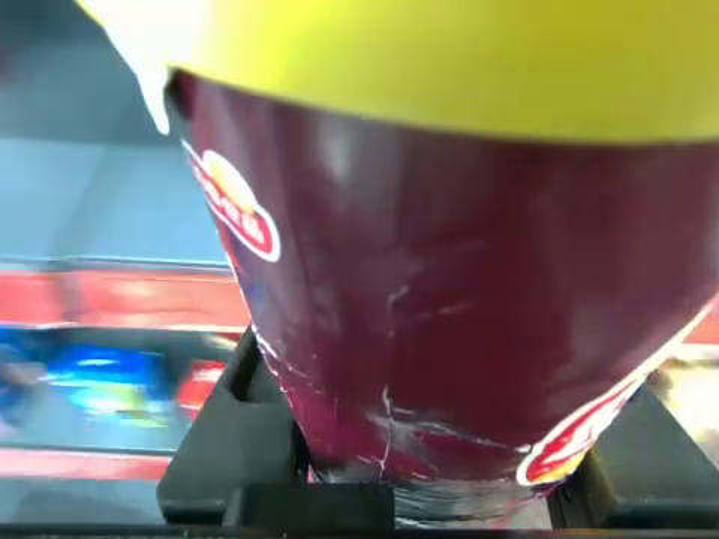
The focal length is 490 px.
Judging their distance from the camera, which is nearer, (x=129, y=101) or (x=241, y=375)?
(x=241, y=375)

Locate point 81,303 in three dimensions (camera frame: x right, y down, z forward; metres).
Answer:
(-0.191, 0.023, 0.346)

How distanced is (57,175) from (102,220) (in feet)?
0.22

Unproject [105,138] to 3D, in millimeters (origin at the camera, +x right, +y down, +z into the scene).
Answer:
(-216, -112, 426)

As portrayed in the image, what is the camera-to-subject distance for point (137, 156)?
0.42 metres

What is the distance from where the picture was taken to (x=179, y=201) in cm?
38.9

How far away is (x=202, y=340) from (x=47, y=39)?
37.5 centimetres

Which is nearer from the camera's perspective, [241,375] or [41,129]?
[241,375]

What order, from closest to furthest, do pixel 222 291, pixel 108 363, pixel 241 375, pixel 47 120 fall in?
pixel 241 375 → pixel 222 291 → pixel 47 120 → pixel 108 363

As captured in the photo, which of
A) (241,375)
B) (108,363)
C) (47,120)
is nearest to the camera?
(241,375)

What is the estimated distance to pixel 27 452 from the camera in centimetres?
64.7

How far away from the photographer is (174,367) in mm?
644

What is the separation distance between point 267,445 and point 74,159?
41.5cm

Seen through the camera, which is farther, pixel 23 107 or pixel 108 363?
pixel 108 363

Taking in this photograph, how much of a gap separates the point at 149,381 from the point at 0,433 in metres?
0.25

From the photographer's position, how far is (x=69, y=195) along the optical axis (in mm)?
388

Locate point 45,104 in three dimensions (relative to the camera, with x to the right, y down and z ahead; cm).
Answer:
(-28.0, -14.8, 44.9)

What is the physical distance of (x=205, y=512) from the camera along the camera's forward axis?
0.07 meters

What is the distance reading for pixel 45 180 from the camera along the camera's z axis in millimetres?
397

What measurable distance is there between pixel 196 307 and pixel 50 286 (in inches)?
3.97

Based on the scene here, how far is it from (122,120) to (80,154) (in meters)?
0.05

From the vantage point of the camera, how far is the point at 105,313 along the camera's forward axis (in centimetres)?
34.8

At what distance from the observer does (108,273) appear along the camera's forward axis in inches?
13.35
